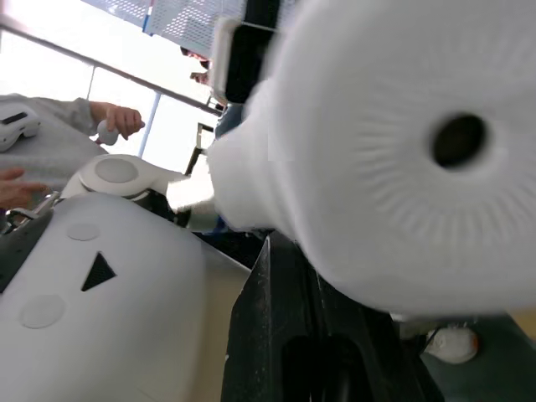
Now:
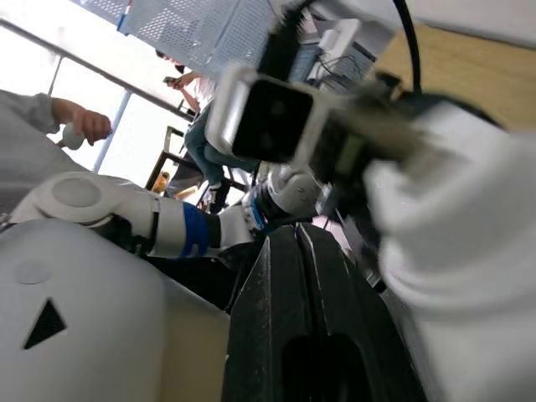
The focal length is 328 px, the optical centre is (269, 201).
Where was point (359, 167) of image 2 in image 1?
hidden
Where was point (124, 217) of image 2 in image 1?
[160, 192]
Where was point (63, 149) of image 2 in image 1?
[101, 145]
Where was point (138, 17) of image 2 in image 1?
[161, 16]
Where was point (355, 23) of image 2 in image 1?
out of view
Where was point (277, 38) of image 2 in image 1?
out of view
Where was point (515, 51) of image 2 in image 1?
out of view
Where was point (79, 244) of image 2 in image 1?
[121, 211]
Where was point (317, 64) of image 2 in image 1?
hidden
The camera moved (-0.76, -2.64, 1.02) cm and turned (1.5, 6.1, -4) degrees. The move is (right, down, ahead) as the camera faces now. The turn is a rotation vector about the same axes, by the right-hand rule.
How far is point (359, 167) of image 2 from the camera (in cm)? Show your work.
Same point in image 1: hidden, so can't triangulate
Estimated depth ≈ 15.9 cm
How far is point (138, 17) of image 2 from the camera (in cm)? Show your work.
Same point in image 1: (161, 16)
Lens distortion: small
With the camera's turn undone = (161, 16) rotated by (-1.5, -6.1, 4) degrees = (136, 12)
Shift in y = 12 - 17 = -5 px, too small to triangulate
Estimated depth ≈ 130.2 cm
